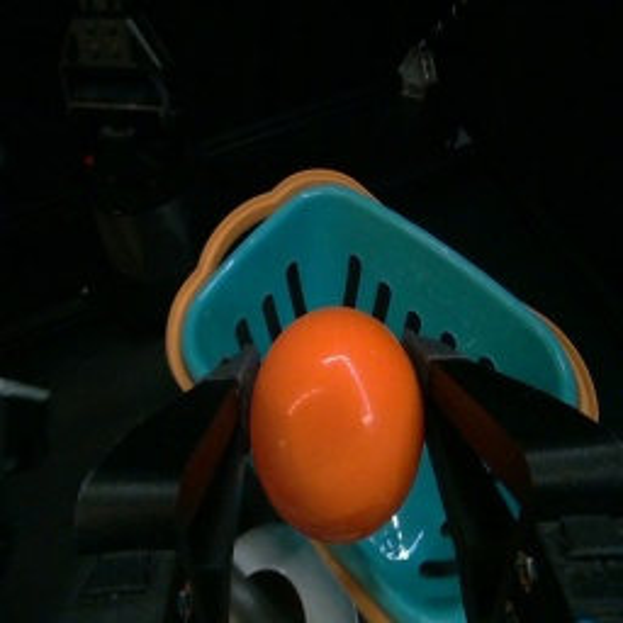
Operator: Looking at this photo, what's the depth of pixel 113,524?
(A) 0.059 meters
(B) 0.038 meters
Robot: (A)
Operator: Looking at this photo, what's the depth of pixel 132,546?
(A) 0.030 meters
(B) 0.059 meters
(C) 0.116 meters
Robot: (B)
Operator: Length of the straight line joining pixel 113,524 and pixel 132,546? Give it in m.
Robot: 0.004 meters
